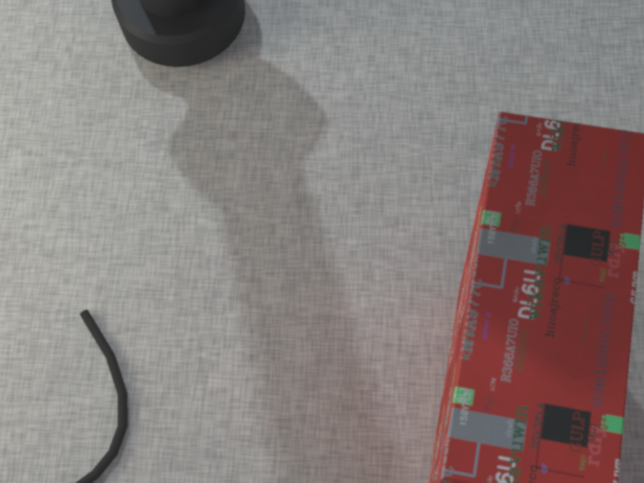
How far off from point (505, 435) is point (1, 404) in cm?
35.0

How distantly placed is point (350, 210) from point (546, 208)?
0.25 meters

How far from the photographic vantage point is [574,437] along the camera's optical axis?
14.42 inches

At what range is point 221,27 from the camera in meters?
0.66

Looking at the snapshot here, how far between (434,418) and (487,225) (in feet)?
0.71

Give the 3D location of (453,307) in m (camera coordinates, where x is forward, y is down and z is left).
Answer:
(0.611, 0.040, -0.080)

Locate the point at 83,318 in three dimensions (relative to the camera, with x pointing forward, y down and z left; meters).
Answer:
(0.614, 0.047, 0.146)

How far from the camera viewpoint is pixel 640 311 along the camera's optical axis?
603 millimetres

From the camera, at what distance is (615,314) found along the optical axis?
1.258ft

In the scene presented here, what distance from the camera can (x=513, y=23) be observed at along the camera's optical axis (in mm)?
686

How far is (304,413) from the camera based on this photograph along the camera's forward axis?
590 millimetres

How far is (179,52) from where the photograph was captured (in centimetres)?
66.5

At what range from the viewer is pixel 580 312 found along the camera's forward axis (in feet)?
1.26

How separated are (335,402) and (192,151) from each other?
19.3 centimetres

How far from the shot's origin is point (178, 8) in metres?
0.65

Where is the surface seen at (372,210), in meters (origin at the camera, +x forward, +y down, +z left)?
(0.638, -0.020, -0.032)
